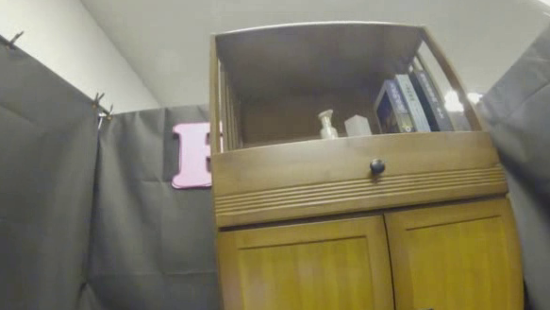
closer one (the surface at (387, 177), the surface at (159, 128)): surface at (387, 177)
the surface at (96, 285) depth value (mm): 912
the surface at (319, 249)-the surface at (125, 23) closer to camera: surface at (319, 249)
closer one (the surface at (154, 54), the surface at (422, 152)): surface at (422, 152)
